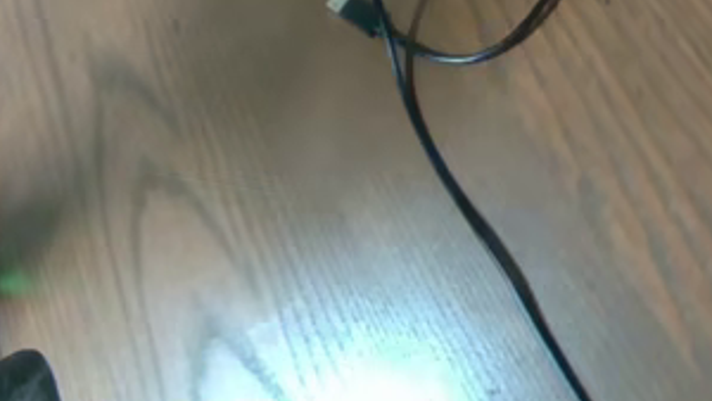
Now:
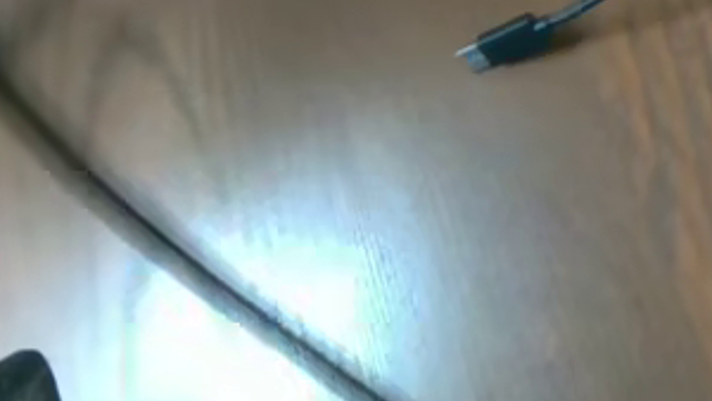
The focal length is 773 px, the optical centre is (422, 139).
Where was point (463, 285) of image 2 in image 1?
[456, 307]
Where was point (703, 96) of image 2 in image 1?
[604, 112]
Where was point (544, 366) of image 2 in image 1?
[532, 355]
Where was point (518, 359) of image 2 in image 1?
[511, 354]
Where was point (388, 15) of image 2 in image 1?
[353, 111]
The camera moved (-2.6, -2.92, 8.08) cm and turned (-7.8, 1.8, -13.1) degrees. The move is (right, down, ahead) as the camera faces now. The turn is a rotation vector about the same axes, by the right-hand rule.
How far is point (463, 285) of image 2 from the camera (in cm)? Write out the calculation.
Same point in image 1: (456, 307)
Lens distortion: small
Without the rotation = (456, 307) rotated by (7.8, -1.8, 13.1) degrees = (405, 201)
Shift in y = 201 - 285 = -84 px
Pixels from centre = 201 - 139 = 62 px
Depth = (focal length * move down - pixels from centre * move ahead) / shift = (773 * (-2.92) - 62 * 8.08) / (-84) = (-2257.16 - 500.96) / (-84) = -2758.12 / (-84) = 32.8 cm
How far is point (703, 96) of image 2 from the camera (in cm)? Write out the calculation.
Same point in image 1: (604, 112)
Lens distortion: small
Without the rotation = (604, 112) rotated by (7.8, -1.8, 13.1) degrees = (594, 47)
Shift in x = 594 - 703 = -109 px
Pixels from centre = 594 - 422 = 172 px
Depth = (focal length * move right - pixels from centre * move ahead) / shift = (773 * (-2.6) - 172 * 8.08) / (-109) = (-2009.8 - 1389.76) / (-109) = -3399.56 / (-109) = 31.2 cm
